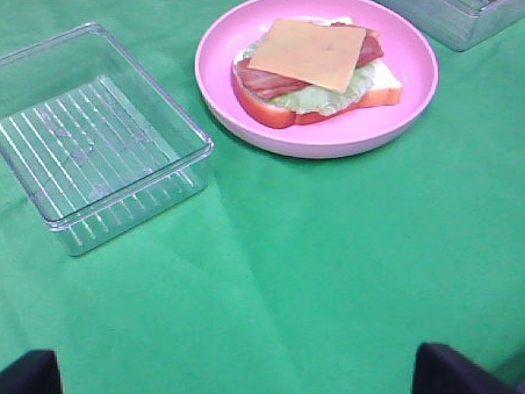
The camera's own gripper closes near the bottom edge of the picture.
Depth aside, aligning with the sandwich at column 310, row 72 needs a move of 71mm right and 29mm up.
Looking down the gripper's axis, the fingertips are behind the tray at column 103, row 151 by 380mm.
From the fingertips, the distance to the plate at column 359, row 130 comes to 403mm.
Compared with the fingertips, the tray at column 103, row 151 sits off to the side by 105mm left.
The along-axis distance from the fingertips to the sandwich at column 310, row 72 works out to 407mm.
